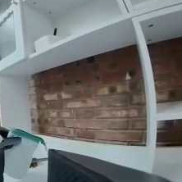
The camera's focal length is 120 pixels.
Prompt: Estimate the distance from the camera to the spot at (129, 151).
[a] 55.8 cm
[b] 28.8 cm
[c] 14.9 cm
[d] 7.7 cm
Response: a

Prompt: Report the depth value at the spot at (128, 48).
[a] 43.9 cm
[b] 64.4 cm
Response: b

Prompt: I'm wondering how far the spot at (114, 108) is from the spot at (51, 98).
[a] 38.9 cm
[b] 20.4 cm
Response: a

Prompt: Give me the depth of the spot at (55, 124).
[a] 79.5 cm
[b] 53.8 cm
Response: a

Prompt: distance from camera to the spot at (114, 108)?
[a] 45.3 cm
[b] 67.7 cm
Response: b

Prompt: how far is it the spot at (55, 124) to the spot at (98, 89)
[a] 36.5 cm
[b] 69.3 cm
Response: a

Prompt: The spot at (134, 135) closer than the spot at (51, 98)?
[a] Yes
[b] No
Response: a

